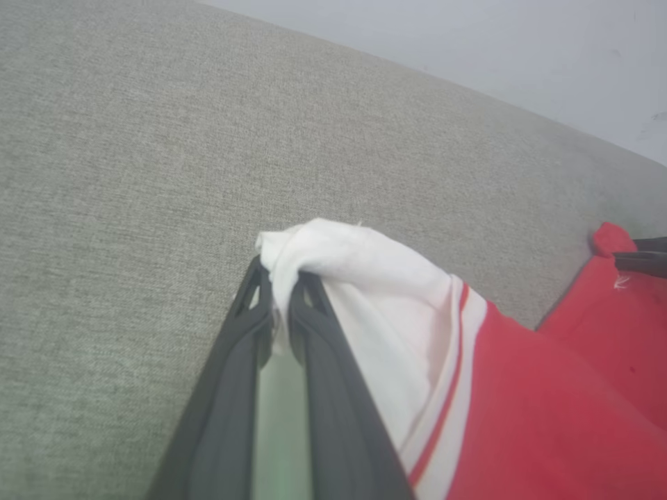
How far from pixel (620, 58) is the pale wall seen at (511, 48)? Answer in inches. It comes to 7.3 in.
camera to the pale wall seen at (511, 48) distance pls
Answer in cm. The camera is 53.9 cm from the pale wall seen at (511, 48).
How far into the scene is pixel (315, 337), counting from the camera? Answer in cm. Depth: 7.5 cm.
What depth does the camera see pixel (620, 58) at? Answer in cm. Its depth is about 56.2 cm.
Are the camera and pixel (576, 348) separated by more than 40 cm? nope
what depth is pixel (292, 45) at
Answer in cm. Pixel (292, 45) sits about 29.6 cm away.
